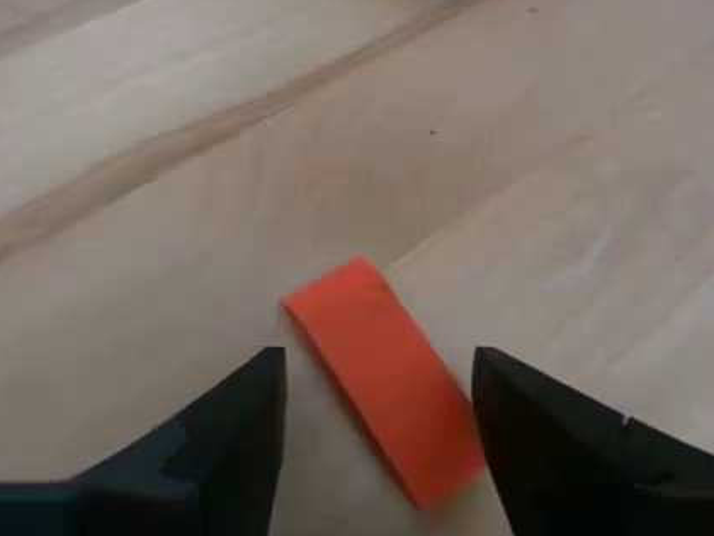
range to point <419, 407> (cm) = 11
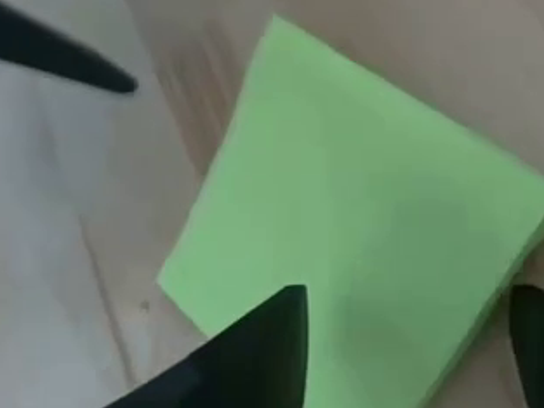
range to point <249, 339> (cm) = 8
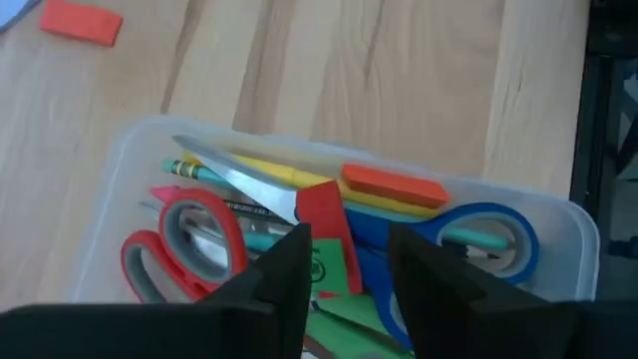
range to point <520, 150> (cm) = 17
